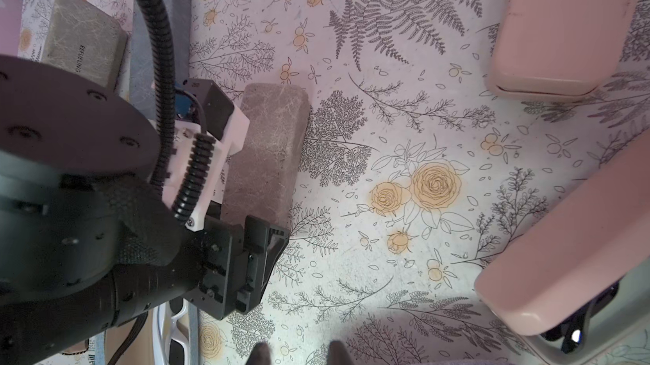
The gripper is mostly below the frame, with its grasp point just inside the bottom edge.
Input: I need the distance from the fingertips to the pink case seen at (x=565, y=23).
a. 279 mm
b. 490 mm
Output: a
Input: Find: distance between gripper tips and the grey case seen at (x=86, y=39).
a. 278 mm
b. 716 mm
c. 446 mm
Output: c
